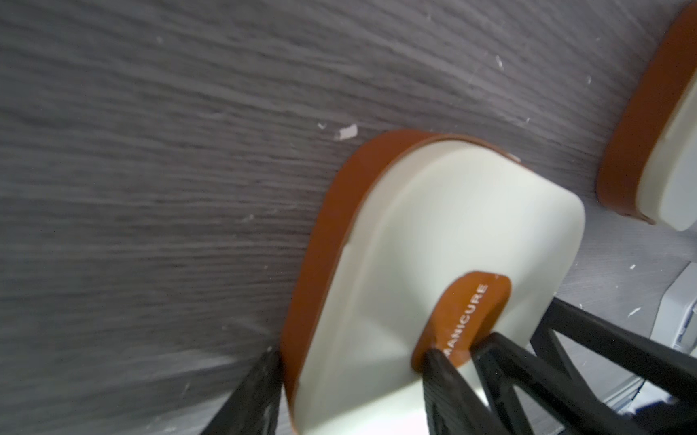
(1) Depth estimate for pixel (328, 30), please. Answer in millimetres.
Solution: Close to 60 millimeters.
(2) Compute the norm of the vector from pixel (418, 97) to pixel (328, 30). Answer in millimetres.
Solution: I get 30 millimeters.
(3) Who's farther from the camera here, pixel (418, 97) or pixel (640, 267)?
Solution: I think pixel (640, 267).
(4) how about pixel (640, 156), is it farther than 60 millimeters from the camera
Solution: Yes.
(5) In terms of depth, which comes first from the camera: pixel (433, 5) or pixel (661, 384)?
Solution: Closer: pixel (433, 5)
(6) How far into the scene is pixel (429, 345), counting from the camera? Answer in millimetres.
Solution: 81 millimeters or so.
